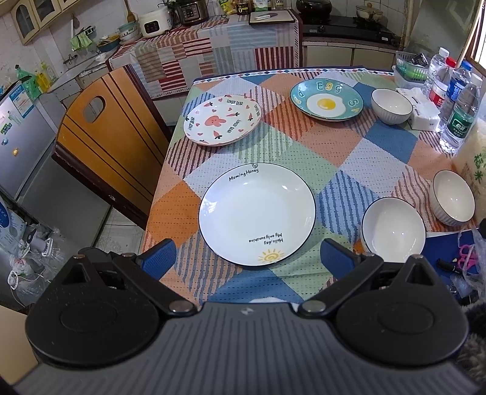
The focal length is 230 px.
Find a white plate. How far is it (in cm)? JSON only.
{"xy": [257, 213], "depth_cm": 40.4}
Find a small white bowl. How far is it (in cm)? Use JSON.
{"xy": [392, 227], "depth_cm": 33.2}
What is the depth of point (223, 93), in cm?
65.6
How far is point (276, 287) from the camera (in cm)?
32.7
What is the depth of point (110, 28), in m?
1.317
